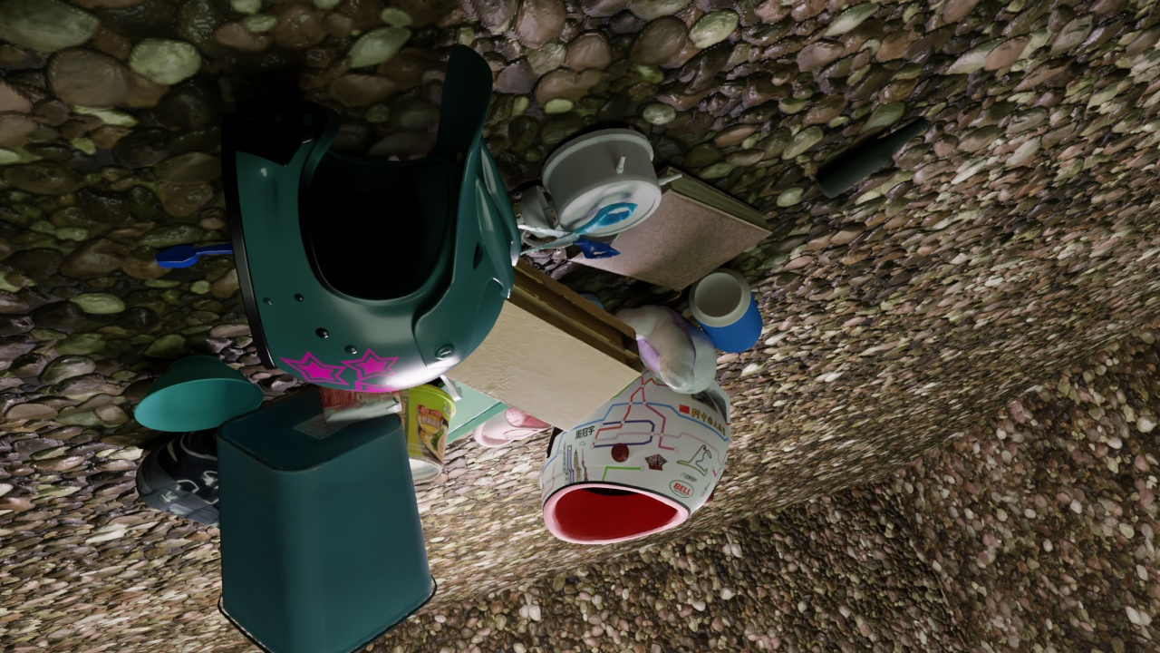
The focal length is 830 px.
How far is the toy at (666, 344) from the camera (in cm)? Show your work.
Endpoints: (617, 312), (713, 383)
Physical span ≈ 15.2 cm
Apparent span = √((713 - 617)² + (383 - 312)²) = 119 px
Depth = focal length × physical span / apparent span = 830 × 15.2 / 119 = 106.0 cm
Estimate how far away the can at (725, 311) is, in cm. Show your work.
Endpoints: (708, 274), (745, 351)
Physical span ≈ 11.3 cm
Apparent span = √((745 - 708)² + (351 - 274)²) = 85 px
Depth = focal length × physical span / apparent span = 830 × 11.3 / 85 = 110.3 cm
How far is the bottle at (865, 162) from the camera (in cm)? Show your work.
Endpoints: (819, 187), (926, 118)
Physical span ≈ 13.7 cm
Apparent span = √((926 - 819)² + (187 - 118)²) = 127 px
Depth = focal length × physical span / apparent span = 830 × 13.7 / 127 = 89.5 cm
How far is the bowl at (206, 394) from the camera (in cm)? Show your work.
Endpoints: (138, 421), (242, 374)
Physical span ≈ 11.9 cm
Apparent span = √((242 - 138)² + (421 - 374)²) = 114 px
Depth = focal length × physical span / apparent span = 830 × 11.9 / 114 = 86.6 cm
